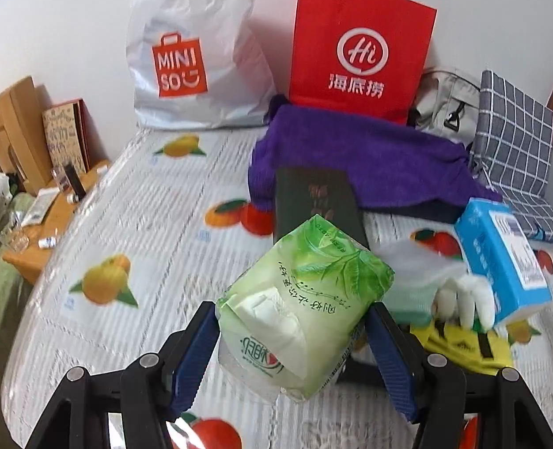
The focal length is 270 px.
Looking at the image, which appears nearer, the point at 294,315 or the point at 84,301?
the point at 294,315

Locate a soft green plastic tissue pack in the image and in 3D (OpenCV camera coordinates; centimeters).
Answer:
[301,310], at (1.0, 3.4, 10.2)

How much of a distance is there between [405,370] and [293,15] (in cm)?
56.5

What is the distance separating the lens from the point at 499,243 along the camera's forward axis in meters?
0.235

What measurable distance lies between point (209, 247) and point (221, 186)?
9.6 centimetres

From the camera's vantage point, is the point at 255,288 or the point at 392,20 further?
the point at 392,20

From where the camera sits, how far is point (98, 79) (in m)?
0.504

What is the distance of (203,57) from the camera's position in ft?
1.038

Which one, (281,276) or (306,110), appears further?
(306,110)

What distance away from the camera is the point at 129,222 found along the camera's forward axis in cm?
29.6

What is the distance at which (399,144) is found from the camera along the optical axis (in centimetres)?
44.3

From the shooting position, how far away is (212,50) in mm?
308

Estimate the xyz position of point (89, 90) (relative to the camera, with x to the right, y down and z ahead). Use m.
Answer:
(-0.493, -0.355, 0.524)

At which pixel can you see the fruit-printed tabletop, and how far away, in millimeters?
(142, 239), 281 millimeters

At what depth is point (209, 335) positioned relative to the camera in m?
0.096

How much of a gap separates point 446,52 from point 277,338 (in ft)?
2.092

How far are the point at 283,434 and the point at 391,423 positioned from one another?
0.091 metres

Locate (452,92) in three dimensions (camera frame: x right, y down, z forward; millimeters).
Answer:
(327, -256, 392)

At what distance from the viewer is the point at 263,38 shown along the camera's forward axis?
1.471ft
